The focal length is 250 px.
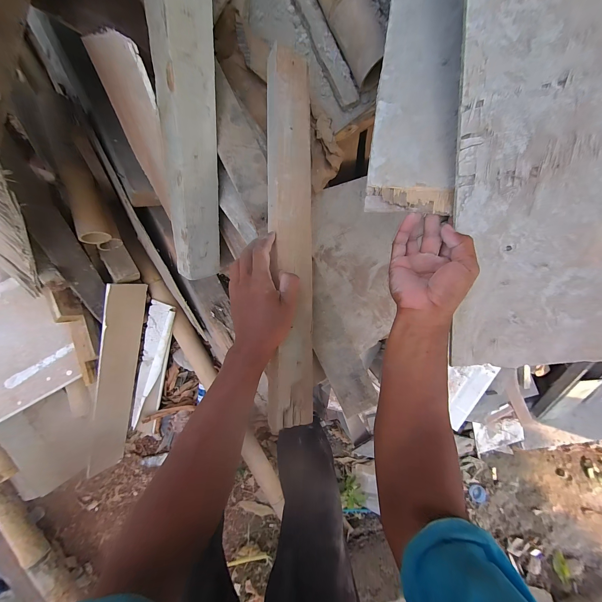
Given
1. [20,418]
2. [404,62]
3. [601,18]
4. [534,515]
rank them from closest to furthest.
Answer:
[601,18]
[404,62]
[20,418]
[534,515]

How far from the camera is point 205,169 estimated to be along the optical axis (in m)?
0.375

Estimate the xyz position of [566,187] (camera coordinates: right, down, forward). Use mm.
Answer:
(277, -118, 266)

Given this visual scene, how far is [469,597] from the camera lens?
0.623ft

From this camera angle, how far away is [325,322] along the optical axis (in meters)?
0.392

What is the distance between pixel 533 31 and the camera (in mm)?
234

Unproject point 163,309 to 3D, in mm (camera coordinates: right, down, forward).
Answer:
(-451, 28, 833)

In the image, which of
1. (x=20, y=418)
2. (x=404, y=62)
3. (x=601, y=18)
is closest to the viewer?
(x=601, y=18)

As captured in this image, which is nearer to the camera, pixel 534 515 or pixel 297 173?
pixel 297 173

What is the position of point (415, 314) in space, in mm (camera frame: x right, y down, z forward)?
(120, 14, 268)

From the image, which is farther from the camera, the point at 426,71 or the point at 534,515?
the point at 534,515

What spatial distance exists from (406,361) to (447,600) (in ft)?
0.599

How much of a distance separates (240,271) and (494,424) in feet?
3.223

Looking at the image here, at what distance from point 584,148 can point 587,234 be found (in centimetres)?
8.8

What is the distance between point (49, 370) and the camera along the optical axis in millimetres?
772

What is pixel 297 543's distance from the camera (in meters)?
0.455

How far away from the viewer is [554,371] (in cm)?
75.1

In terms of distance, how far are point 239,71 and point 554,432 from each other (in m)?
1.426

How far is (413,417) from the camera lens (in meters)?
0.269

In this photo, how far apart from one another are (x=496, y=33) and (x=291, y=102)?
0.749 feet

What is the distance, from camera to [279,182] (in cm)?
33.6

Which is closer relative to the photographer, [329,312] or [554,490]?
[329,312]

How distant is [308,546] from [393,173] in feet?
1.985
